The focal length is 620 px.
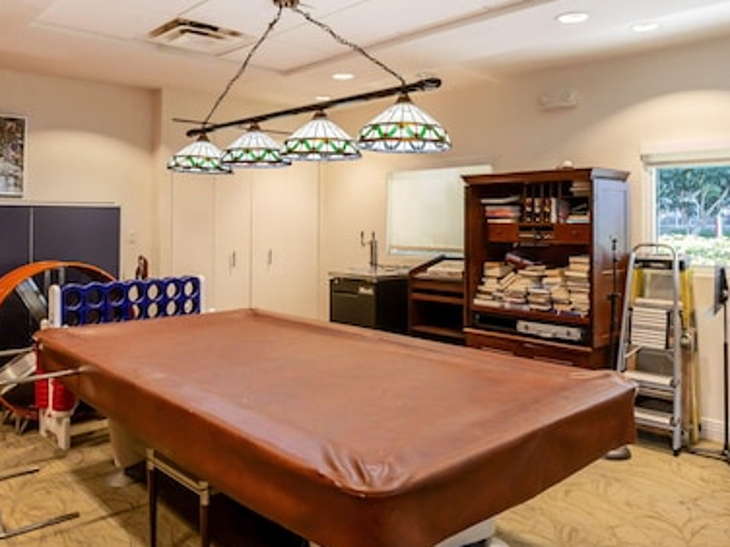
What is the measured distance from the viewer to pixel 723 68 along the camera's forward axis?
13.6 feet

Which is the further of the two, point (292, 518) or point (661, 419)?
point (661, 419)

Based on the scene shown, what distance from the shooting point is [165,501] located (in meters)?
3.34

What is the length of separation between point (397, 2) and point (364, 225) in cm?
330

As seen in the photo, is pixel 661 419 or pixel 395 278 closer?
pixel 661 419

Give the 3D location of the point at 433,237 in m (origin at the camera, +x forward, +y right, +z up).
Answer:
(5.81, 0.64, 0.34)

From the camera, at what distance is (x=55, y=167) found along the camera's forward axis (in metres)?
5.07

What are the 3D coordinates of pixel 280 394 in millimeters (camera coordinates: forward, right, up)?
(2267, -313, -440)

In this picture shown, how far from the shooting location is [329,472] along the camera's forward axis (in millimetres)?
1563

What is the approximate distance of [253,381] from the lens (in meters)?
2.46

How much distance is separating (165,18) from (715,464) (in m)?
4.31

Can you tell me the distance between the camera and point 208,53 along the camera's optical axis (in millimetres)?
4277

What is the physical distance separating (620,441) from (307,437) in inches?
47.0

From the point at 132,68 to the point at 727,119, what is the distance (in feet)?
14.1

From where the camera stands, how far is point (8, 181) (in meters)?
4.83

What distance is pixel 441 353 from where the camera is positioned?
288 cm

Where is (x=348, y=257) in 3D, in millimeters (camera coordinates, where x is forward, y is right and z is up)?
(6616, -188, 186)

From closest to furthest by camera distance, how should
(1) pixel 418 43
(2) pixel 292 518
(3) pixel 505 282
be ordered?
(2) pixel 292 518, (1) pixel 418 43, (3) pixel 505 282

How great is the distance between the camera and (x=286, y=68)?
475 centimetres

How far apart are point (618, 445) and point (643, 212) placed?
110 inches

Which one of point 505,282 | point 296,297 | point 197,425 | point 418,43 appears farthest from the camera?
point 296,297

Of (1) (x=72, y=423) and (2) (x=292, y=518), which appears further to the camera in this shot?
(1) (x=72, y=423)

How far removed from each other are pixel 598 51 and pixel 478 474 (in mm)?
3714
